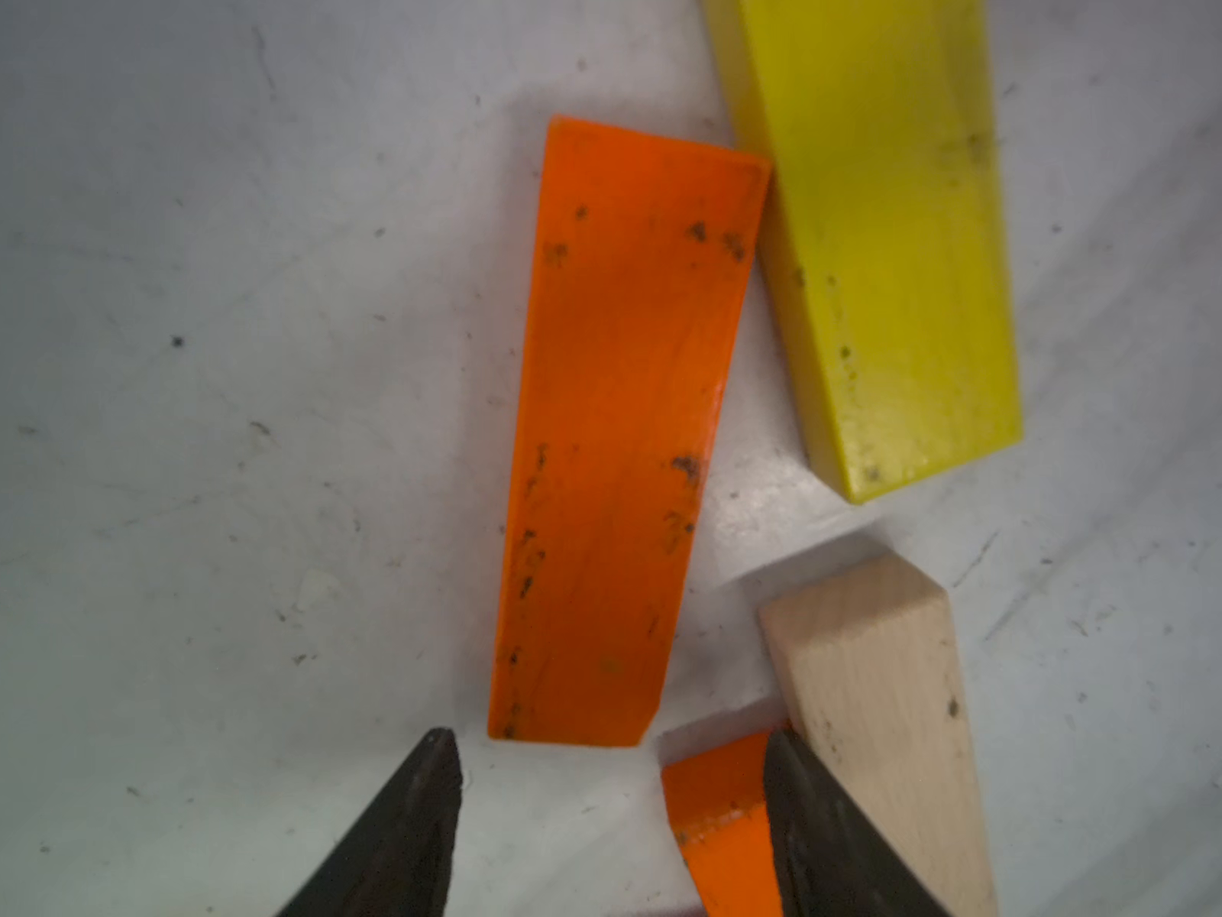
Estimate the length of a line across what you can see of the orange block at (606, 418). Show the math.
Physical size ≈ 8.9 cm
Endpoints: (543, 743), (662, 137)
Apparent size = √((662 - 543)² + (743 - 137)²) = 618 px
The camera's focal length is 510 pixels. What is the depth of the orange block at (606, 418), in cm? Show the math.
Distance from the camera = focal length × physical size / apparent size = 510 × 8.9 / 618 = 7.3 cm
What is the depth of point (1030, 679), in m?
0.110
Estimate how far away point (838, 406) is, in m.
0.076
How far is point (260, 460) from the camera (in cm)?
8.3
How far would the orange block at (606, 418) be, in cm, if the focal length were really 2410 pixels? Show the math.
Distance from the camera = focal length × physical size / apparent size = 2410 × 8.9 / 618 = 34.7 cm
